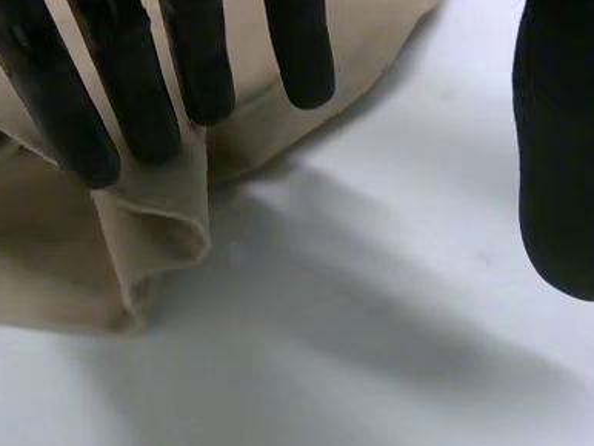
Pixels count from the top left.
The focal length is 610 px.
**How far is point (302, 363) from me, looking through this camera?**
0.203 m

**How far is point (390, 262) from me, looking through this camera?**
0.219 m

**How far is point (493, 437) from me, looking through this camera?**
0.186 m

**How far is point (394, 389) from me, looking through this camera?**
0.196 m

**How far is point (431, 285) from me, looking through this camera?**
0.213 m

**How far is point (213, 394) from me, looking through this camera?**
0.201 m

